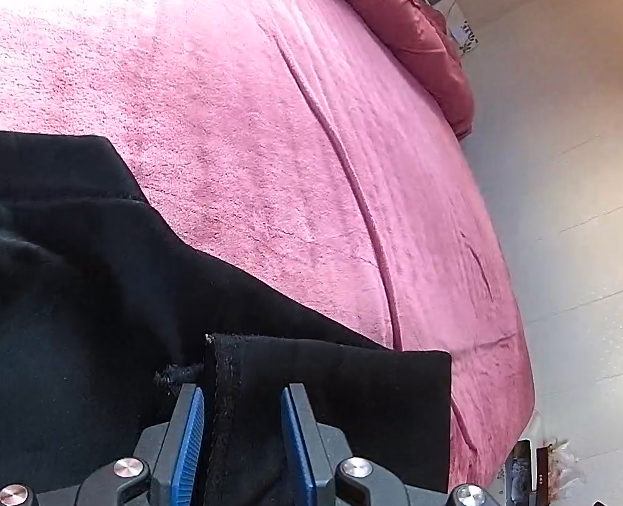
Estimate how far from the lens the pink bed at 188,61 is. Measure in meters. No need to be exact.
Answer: ~0.26 meters.
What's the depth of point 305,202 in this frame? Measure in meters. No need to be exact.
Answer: ~0.31 meters.
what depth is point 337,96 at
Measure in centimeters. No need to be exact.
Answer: ~47 centimeters.
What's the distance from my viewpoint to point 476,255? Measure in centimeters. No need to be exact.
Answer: ~80 centimeters.
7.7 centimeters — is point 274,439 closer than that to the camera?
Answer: No.
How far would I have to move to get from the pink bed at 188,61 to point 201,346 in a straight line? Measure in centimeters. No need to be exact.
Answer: ~22 centimeters.
